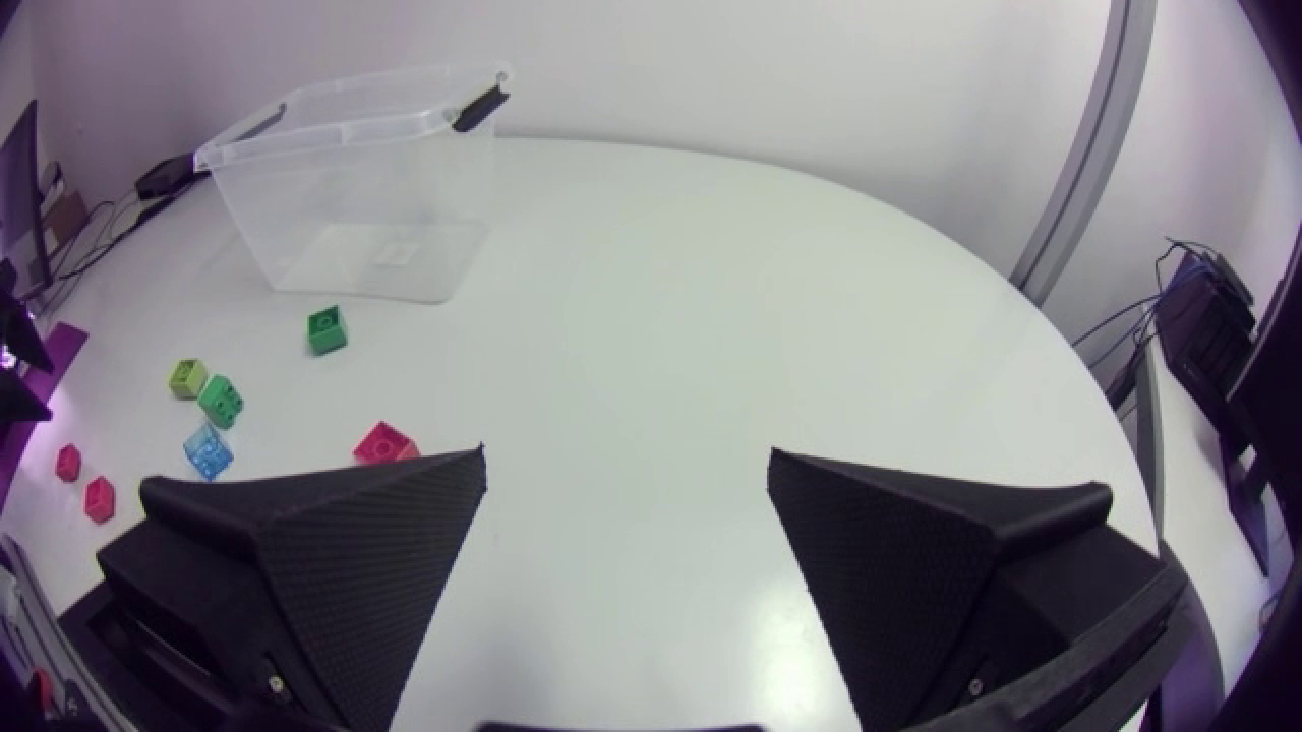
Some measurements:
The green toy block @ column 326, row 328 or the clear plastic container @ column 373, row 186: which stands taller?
the clear plastic container
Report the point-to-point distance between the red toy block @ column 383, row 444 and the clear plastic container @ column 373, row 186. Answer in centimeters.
around 19.4 centimetres
